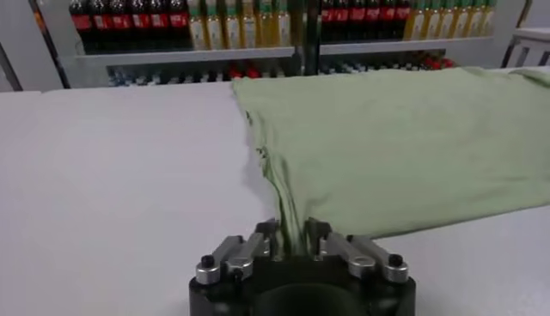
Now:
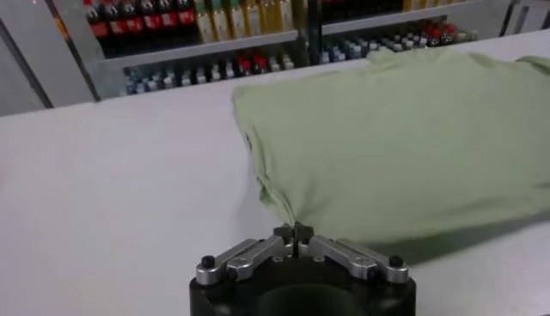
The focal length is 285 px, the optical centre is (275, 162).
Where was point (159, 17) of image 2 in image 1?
[148, 17]
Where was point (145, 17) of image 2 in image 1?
[134, 15]
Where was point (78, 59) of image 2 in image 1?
[53, 51]
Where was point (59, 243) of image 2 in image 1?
out of view
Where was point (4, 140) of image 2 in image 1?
out of view
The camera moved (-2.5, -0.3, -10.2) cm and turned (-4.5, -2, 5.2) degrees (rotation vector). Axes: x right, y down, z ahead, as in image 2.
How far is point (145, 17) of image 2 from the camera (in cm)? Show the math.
In image 1: (134, 15)
Lens distortion: small
With the camera's turn undone = (134, 15) rotated by (4.5, 2, -5.2) degrees = (126, 2)
Parallax in x = 126 − 145 = -19 px
Pixels from centre = 126 − 275 = -149 px
Depth = (focal length × move right − pixels from centre × move ahead) / parallax = (285 × (-2.5) − (-149) × (-10.2)) / (-19) = (-712.5 − 1519.8) / (-19) = -2232.3 / (-19) = 117.5 cm
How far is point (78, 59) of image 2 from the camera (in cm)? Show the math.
In image 1: (53, 51)
Lens distortion: small
With the camera's turn undone = (53, 51) rotated by (4.5, 2, -5.2) degrees = (52, 48)
Parallax in x = 52 − 78 = -26 px
Pixels from centre = 52 − 275 = -223 px
Depth = (focal length × move right − pixels from centre × move ahead) / parallax = (285 × (-2.5) − (-223) × (-10.2)) / (-26) = (-712.5 − 2274.6) / (-26) = -2987.1 / (-26) = 114.9 cm
